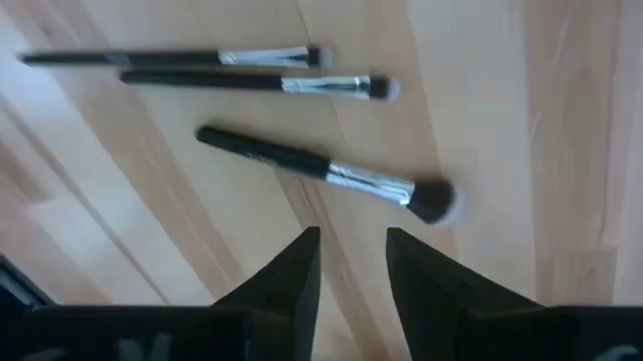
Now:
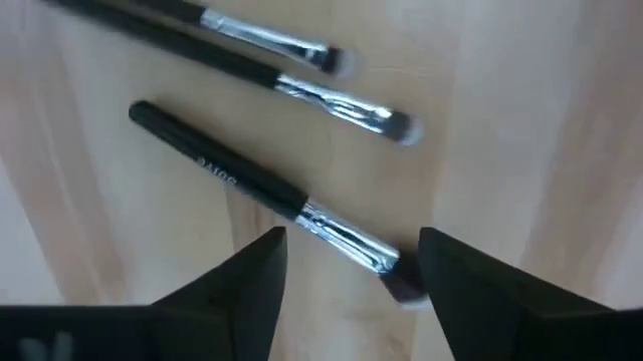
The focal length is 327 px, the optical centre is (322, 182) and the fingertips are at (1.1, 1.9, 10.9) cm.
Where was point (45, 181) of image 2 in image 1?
[166, 200]
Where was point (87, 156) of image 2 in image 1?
[186, 177]
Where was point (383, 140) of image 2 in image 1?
[374, 103]
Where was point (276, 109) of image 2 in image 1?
[291, 104]
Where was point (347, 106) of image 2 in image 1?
[337, 86]
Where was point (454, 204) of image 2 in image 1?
[451, 129]
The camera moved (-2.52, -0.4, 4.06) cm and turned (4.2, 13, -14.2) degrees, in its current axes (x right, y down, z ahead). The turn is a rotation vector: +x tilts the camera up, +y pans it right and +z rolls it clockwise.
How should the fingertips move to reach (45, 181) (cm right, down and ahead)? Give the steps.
In image 1: (166, 200)
Lens distortion: small, but the point shifts too little to triangulate reliably
Estimated depth ≈ 14.0 cm
Right of the camera ≈ -12.0 cm
Down from the camera ≈ -0.1 cm
From the fingertips = (right, down, depth) − fingertips = (-12.0, -0.1, 14.0) − (1.1, 1.9, 10.9) = (-13.1, -2.0, 3.1) cm
Between the fingers? no
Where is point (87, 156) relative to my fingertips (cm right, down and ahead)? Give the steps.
In image 1: (186, 177)
Lens distortion: small
Without the rotation = (186, 177) rotated by (-4.2, -13, 14.2) degrees = (93, 154)
Disparity in x = 93 − 87 = 6 px, too small to triangulate
Estimated depth ≈ 13.5 cm
Right of the camera = (x − centre x) × depth ÷ focal length = (87 − 322) × 13.5 ÷ 327 = -9.7 cm
Down from the camera = (y − centre y) × depth ÷ focal length = (156 − 182) × 13.5 ÷ 327 = -1.1 cm
From the fingertips = (right, down, depth) − fingertips = (-9.7, -1.1, 13.5) − (1.1, 1.9, 10.9) = (-10.8, -3.0, 2.6) cm
Between the fingers? no
